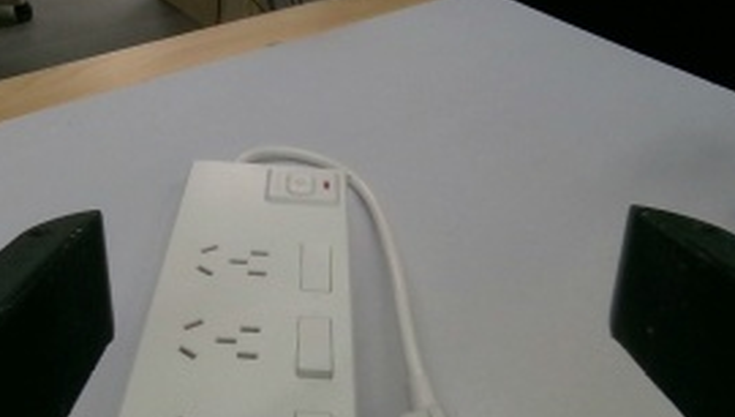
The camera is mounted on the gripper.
Q1. Judging by depth only, is point 583,276 nearer to the viewer than the table located at 562,148? Write 1 for yes and 0 for no.
A1. 1

Q2. Depth of the switch located at 303,186 from the viewer?
A2. Roughly 31 cm

Q3. For my depth test, please say which of point 281,14 and the strip located at 251,347 is the farther object.
A3. Point 281,14

Q4. From the camera, how far is point 709,173?
A4. Roughly 42 cm

